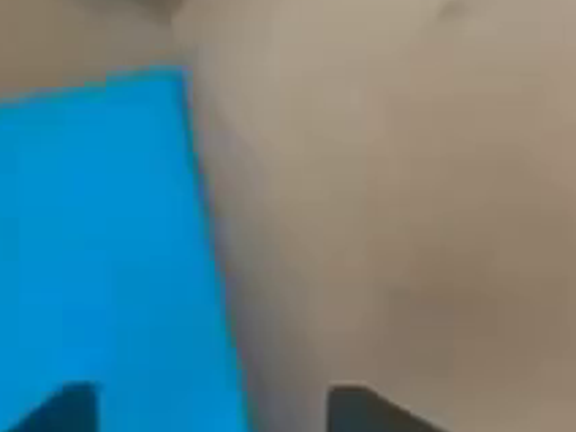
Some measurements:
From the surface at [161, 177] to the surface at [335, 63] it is 0.03 m.
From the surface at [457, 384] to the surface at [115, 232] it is 0.05 m.
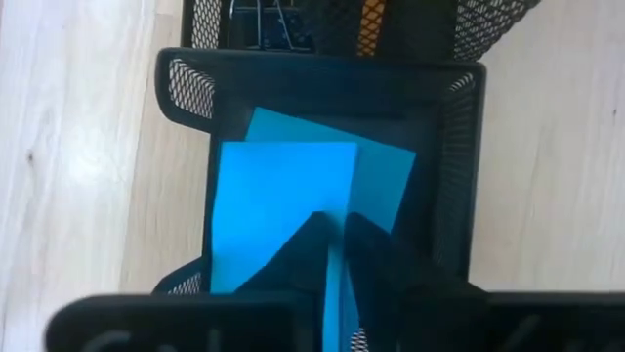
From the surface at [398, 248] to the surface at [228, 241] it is 0.07 m.
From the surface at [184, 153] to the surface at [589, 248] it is 0.19 m.
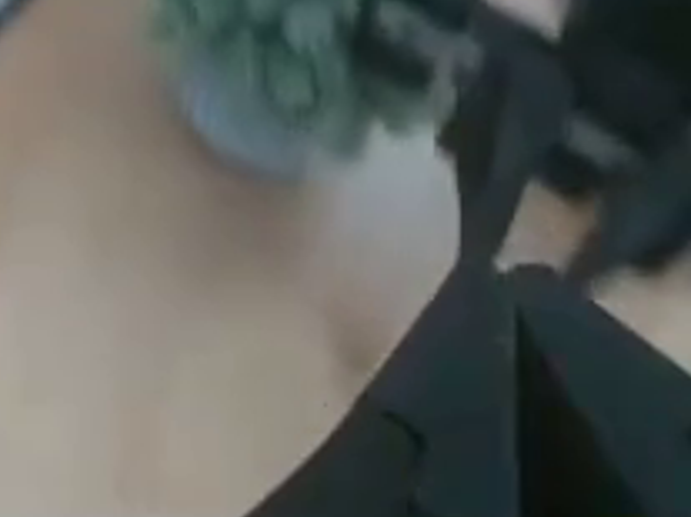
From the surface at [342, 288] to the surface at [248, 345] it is 0.06 m.
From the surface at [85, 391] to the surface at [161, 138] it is 0.14 m.
